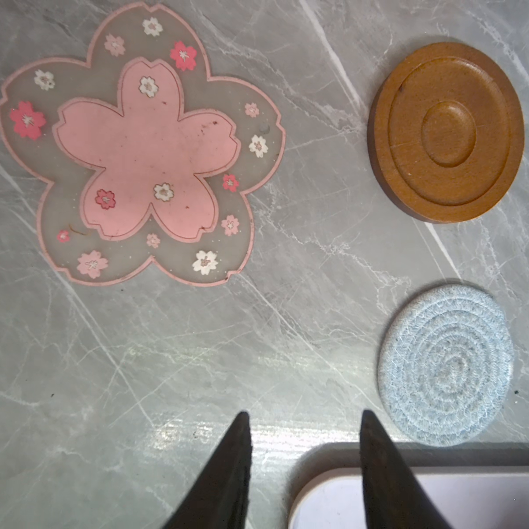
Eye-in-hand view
The pink flower at x=30, y=120 is how far from the camera?
A. 13.2 inches B. 3.2 inches C. 6.5 inches
Answer:
C
Test: the pink flower-shaped coaster at x=150, y=142 width greater than 8 inches?
A. Yes B. No
Answer:
B
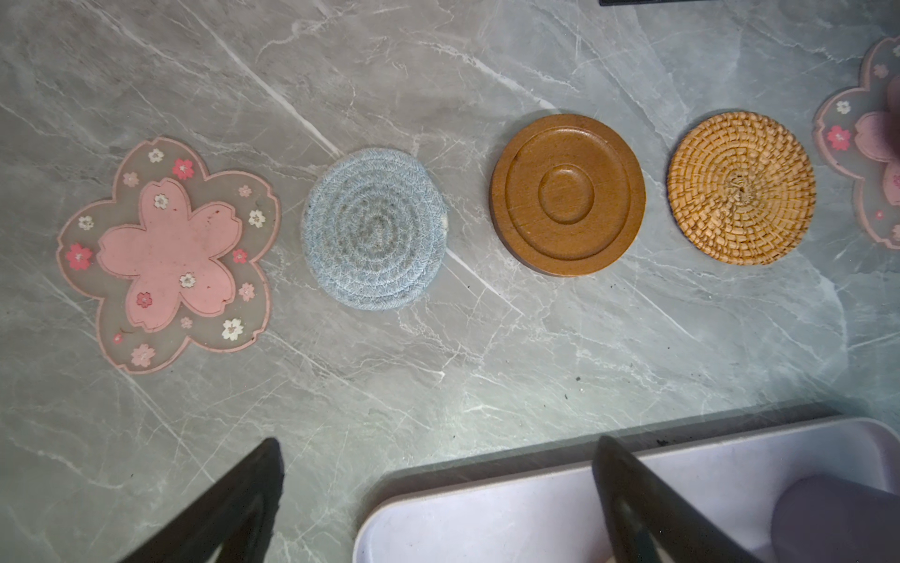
The pink flower at x=79, y=254 is how far from the camera?
A. 5.1 inches B. 15.1 inches C. 26.0 inches D. 8.7 inches
Answer:
D
Test: the pale blue-grey crocheted round coaster at x=376, y=209 width greater than 1.7 inches?
A. Yes B. No
Answer:
A
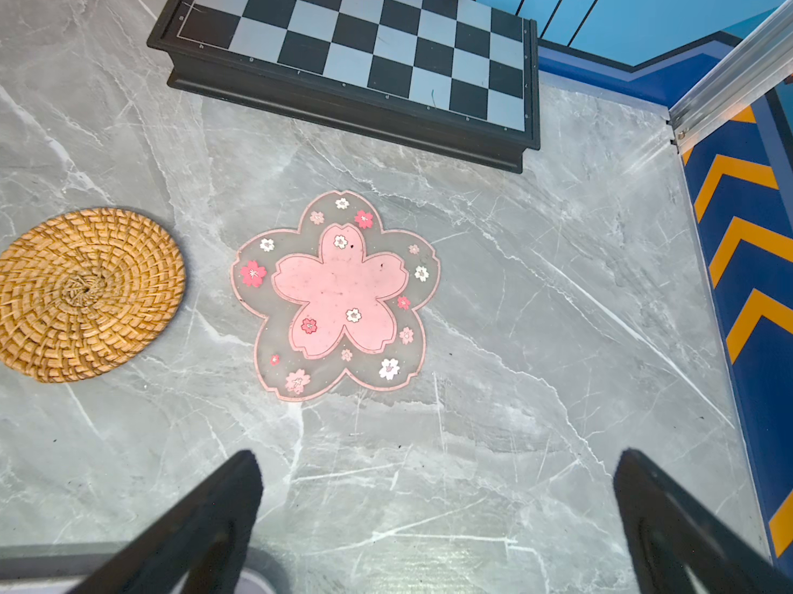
The pink flower coaster at x=336, y=281 is how far from the camera?
A. 10.9 inches B. 5.5 inches
Answer:
A
Test: the pink flower coaster at x=336, y=281 width greater than 12 inches?
A. Yes B. No
Answer:
B
